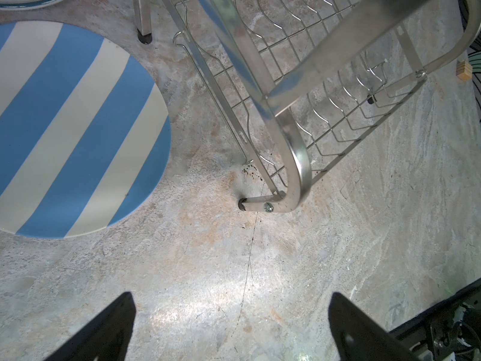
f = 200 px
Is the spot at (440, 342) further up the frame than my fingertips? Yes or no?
No
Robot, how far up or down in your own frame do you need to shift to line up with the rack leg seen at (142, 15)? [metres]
up: 0.140
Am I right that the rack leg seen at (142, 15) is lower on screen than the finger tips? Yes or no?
No
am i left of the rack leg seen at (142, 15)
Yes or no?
No
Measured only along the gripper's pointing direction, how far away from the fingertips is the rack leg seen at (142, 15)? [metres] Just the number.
0.201
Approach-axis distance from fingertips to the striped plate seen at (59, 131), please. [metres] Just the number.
0.149
